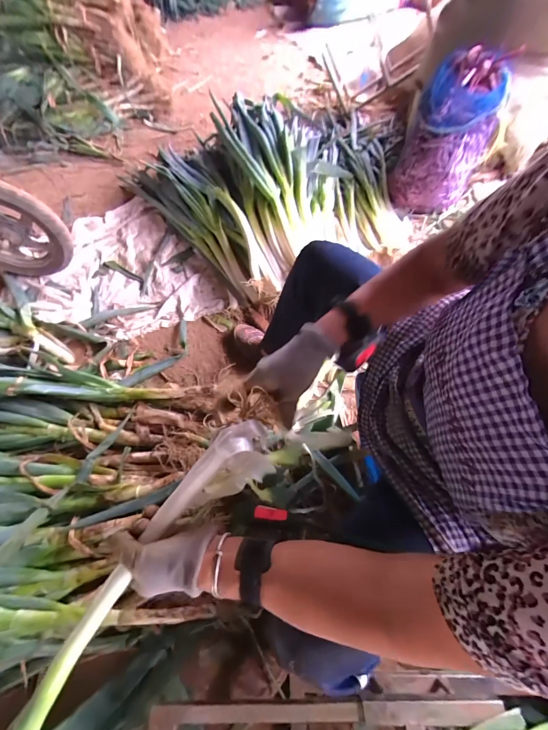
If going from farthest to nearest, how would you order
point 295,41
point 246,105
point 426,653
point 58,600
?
point 295,41, point 246,105, point 58,600, point 426,653

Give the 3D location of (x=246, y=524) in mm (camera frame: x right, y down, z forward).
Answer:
(-59, 351, 671)

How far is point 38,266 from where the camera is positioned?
44.88 inches

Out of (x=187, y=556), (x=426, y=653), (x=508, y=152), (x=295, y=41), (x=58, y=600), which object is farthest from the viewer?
(x=295, y=41)

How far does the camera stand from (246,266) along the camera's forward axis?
108.7 cm

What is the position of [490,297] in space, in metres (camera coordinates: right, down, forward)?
(0.182, -0.057, 0.257)

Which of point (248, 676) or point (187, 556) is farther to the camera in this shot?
point (248, 676)

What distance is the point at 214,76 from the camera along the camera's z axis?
1.93 metres

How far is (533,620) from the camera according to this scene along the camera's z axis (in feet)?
0.57

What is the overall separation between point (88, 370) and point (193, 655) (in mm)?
771

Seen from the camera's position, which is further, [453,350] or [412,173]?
[412,173]

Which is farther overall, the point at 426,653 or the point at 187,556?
the point at 187,556

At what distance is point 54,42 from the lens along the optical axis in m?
1.53

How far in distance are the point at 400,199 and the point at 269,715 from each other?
1.43 meters

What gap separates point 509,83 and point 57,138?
196.3cm

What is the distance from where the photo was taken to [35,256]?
114.0cm

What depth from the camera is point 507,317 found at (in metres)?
0.23

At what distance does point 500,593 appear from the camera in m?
0.19

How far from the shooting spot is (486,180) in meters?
1.23

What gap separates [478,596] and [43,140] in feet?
7.57

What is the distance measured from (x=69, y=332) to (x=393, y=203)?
1.26 meters

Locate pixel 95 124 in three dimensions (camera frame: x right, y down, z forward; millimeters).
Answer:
(-920, -1244, 1577)

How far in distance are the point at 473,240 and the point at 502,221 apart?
0.03 metres
